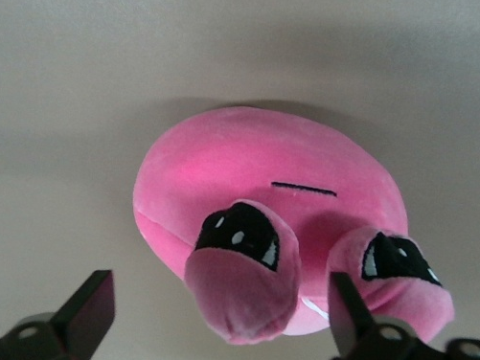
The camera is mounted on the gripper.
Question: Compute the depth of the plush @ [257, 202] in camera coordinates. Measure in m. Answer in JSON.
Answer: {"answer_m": 0.176}

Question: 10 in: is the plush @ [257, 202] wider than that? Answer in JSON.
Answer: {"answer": false}

